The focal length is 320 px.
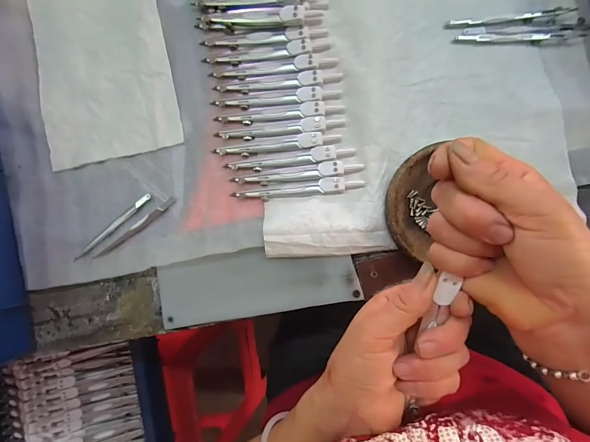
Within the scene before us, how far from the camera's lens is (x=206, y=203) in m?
0.330

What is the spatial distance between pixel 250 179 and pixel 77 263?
0.206 meters

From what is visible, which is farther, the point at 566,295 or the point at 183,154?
the point at 183,154

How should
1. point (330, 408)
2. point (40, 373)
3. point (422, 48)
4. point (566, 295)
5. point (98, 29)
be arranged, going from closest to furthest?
point (566, 295) → point (330, 408) → point (422, 48) → point (98, 29) → point (40, 373)

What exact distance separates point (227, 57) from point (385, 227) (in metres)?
0.236

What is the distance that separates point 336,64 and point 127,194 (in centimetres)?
25.6

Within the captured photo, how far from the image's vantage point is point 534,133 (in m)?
0.292

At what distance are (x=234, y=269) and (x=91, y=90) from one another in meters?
0.248

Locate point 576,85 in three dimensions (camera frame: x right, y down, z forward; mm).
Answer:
(255, -123, 290)

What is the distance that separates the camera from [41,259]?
0.346 meters

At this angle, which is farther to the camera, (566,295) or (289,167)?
(289,167)

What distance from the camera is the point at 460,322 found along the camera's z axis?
0.204 m

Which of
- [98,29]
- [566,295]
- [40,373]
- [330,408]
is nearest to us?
[566,295]

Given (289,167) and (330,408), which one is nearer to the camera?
(330,408)

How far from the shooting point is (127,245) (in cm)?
34.0

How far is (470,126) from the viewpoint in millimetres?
301

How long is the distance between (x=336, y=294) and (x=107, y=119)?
302 millimetres

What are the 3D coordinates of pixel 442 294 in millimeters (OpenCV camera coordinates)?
(94, 47, 203)

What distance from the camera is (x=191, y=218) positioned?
0.330 metres

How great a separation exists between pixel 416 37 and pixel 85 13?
0.347 metres

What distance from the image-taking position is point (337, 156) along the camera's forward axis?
12.31 inches

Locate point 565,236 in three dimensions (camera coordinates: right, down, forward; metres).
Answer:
(0.133, 0.008, 0.158)

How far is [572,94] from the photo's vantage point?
0.288m
